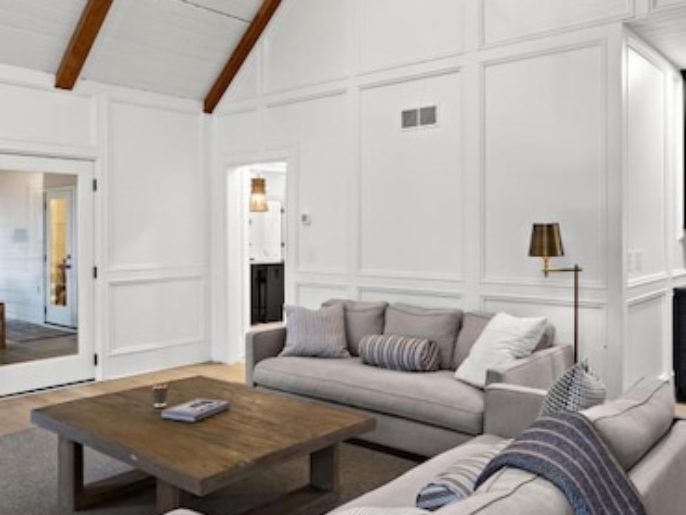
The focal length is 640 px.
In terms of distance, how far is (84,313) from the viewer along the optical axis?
20.5 feet

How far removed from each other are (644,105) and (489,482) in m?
3.73

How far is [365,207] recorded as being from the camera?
5.50 metres

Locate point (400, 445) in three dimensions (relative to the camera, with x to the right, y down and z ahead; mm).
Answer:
(360, 1129, 3866)

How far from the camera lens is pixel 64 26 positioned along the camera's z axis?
5630 mm

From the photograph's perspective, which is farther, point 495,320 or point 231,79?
point 231,79

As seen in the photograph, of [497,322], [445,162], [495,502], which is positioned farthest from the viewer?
[445,162]

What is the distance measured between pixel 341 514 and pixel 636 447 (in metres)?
0.95

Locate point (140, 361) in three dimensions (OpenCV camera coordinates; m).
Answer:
(-1.94, 1.01, 6.60)

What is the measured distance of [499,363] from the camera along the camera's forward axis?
3721mm

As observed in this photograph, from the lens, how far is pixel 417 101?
16.7 ft

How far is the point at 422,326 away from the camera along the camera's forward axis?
449 centimetres

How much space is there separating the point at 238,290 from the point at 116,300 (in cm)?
119

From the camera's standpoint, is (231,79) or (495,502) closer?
(495,502)

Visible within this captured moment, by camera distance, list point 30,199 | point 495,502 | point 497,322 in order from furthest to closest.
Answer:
point 30,199, point 497,322, point 495,502

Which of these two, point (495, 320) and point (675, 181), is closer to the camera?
point (495, 320)

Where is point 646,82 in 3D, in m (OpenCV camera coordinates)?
(2.22, -1.28, 4.36)

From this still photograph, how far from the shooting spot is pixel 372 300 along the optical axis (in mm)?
5485

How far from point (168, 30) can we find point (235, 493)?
4282 millimetres

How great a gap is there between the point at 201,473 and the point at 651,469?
1625 millimetres

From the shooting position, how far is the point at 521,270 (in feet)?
14.8

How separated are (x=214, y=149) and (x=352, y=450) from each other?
4.04m

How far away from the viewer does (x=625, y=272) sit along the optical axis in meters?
4.02
